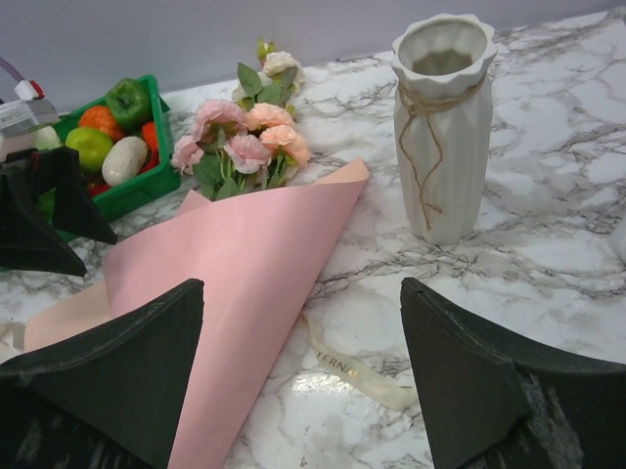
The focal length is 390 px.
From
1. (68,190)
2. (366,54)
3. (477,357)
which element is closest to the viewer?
(477,357)

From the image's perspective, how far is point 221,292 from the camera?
382 millimetres

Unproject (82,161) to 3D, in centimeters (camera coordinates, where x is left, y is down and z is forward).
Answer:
(36.5, -11.7, 59.5)

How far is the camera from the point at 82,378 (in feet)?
0.24

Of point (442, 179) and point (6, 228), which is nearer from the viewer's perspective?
point (442, 179)

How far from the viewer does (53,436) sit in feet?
0.21

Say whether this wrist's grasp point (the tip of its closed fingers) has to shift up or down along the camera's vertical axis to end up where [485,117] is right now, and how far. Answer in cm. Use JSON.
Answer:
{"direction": "up", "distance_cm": 11.1}

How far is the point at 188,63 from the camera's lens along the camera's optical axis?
69.5 centimetres

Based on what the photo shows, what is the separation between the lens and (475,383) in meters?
0.08

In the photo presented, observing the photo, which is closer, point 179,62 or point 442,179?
point 442,179

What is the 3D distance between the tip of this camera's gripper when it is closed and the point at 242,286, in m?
0.24

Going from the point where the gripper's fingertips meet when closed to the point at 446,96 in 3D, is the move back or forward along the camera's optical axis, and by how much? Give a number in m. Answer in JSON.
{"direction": "forward", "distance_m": 0.117}

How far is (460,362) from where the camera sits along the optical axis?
87 mm

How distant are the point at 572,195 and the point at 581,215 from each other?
2.7 cm

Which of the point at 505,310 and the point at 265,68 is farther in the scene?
the point at 265,68

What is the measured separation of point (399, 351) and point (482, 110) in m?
0.25

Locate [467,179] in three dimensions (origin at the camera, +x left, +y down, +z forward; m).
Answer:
(-0.136, -0.052, 0.345)

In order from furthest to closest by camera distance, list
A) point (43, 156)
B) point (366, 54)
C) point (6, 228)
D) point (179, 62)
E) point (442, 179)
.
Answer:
point (179, 62), point (366, 54), point (43, 156), point (6, 228), point (442, 179)

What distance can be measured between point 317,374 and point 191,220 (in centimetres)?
21.7

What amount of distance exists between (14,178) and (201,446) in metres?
0.31

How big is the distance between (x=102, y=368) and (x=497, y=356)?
8.0 centimetres

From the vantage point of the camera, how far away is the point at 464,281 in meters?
0.43

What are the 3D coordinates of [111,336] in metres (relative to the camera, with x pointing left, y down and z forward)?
(0.048, 0.024, 0.090)

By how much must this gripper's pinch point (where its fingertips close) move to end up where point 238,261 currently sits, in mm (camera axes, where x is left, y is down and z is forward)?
(71, 5, 235)

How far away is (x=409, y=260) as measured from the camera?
1.492 feet

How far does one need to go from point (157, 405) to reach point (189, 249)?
31.4cm

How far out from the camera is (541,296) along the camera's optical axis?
0.40 m
